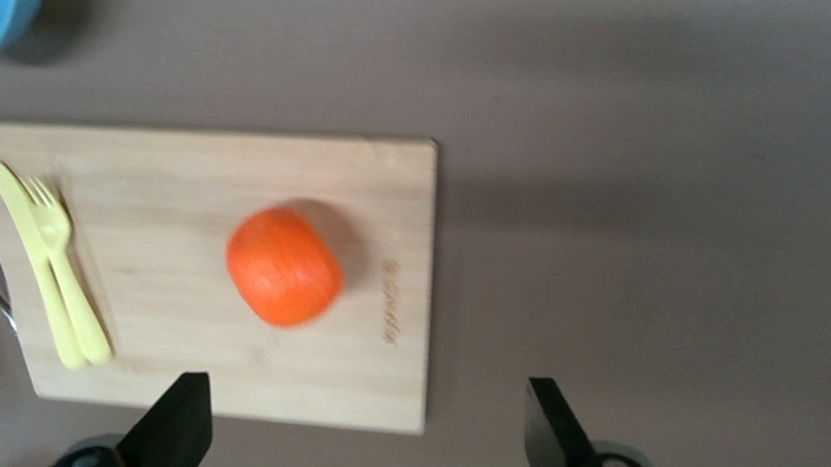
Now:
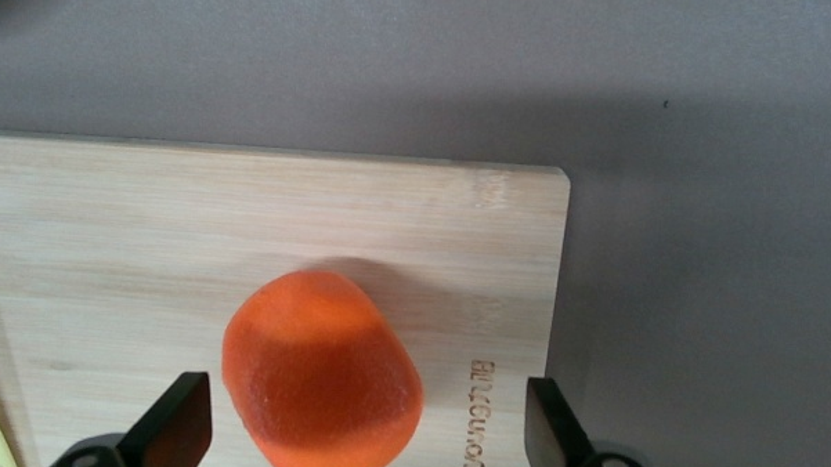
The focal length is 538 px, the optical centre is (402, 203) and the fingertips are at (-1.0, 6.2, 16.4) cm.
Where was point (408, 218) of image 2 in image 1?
[337, 174]
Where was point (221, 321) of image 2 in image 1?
[225, 239]
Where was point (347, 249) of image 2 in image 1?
[301, 193]
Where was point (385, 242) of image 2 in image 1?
[323, 189]
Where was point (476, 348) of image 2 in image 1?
[386, 254]
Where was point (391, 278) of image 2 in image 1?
[329, 210]
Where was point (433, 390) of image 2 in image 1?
[360, 280]
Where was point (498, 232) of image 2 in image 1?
[394, 182]
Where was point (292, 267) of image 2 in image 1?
[266, 205]
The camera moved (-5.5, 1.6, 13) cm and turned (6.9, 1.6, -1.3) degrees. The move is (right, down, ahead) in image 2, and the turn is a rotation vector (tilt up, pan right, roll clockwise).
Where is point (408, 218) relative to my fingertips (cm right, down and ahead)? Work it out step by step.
In image 1: (337, 174)
Lens distortion: small
With the camera's turn undone = (337, 174) rotated by (-6.9, -1.6, 1.3) degrees = (322, 237)
Shift in x = 322 - 408 = -86 px
Pixels from centre = 322 - 402 = -80 px
Depth = (focal length * move right - pixels from centre * move ahead) / shift = (538 * (-5.5) - (-80) * 13) / (-86) = (-2959 - (-1040)) / (-86) = -1919 / (-86) = 22.3 cm
Right of the camera = (x - centre x) * depth / focal length = (408 - 402) * 22.3 / 538 = 0.2 cm
Down from the camera = (y - centre y) * depth / focal length = (218 - 203) * 22.3 / 538 = 0.6 cm
Offset = (right, down, depth) - fingertips = (0.2, 0.6, 22.3) - (-1.0, 6.2, 16.4) = (1.2, -5.6, 5.9) cm
Between the fingers? no
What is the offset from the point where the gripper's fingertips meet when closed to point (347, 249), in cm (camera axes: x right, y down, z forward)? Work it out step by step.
In image 1: (301, 193)
Lens distortion: small
With the camera's turn undone = (301, 193) rotated by (-6.9, -1.6, 1.3) degrees = (284, 256)
Shift in x = 284 - 347 = -63 px
Pixels from centre = 284 - 402 = -118 px
Depth = (focal length * move right - pixels from centre * move ahead) / shift = (538 * (-5.5) - (-118) * 13) / (-63) = (-2959 - (-1534)) / (-63) = -1425 / (-63) = 22.6 cm
Right of the camera = (x - centre x) * depth / focal length = (347 - 402) * 22.6 / 538 = -2.3 cm
Down from the camera = (y - centre y) * depth / focal length = (249 - 203) * 22.6 / 538 = 1.9 cm
Offset = (right, down, depth) - fingertips = (-2.3, 1.9, 22.6) - (-1.0, 6.2, 16.4) = (-1.3, -4.3, 6.2) cm
Between the fingers? no
